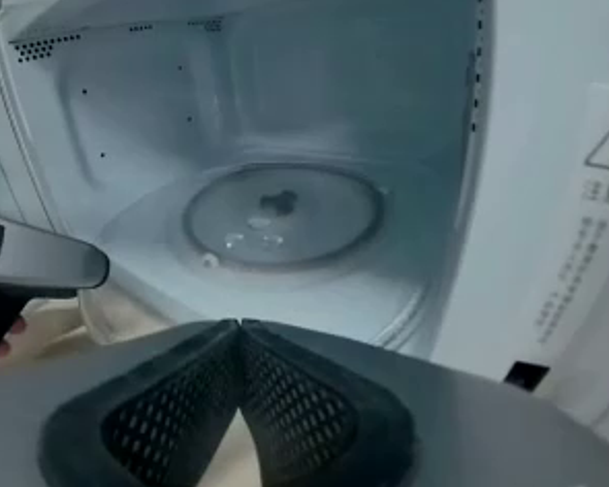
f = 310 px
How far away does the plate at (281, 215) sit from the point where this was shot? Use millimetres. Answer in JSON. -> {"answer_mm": 263}
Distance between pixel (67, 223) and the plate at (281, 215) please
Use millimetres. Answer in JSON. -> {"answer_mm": 194}
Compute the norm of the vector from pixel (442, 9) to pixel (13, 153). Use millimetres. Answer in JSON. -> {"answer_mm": 388}
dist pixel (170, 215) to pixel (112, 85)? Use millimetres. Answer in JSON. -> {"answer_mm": 143}
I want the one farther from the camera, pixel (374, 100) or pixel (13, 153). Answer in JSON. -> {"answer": "pixel (374, 100)"}
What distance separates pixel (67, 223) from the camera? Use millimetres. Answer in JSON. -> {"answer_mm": 230}
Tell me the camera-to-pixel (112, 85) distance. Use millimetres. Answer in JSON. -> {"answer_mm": 237}
